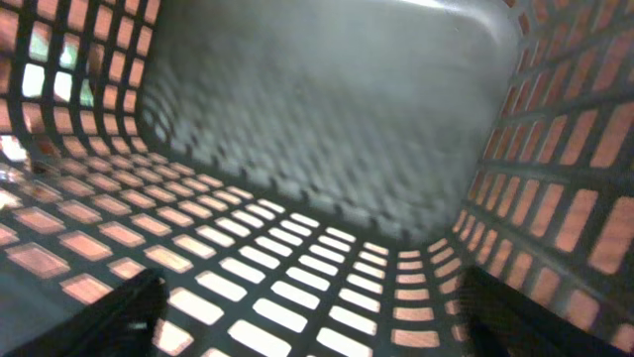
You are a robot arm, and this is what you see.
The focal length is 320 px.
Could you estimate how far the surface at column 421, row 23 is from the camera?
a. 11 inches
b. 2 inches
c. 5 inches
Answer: a. 11 inches
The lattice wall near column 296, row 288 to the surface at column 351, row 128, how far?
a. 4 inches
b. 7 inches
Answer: b. 7 inches
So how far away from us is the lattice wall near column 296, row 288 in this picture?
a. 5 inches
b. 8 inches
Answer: b. 8 inches
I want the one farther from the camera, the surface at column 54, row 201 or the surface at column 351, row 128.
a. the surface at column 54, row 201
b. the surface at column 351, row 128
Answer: b. the surface at column 351, row 128
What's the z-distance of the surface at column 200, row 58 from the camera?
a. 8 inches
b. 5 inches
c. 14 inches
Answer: c. 14 inches
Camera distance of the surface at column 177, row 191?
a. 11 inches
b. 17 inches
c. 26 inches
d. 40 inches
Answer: a. 11 inches
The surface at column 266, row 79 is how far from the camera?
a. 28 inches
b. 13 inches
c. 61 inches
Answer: b. 13 inches
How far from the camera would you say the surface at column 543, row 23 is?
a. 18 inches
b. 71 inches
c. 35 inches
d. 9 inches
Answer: d. 9 inches
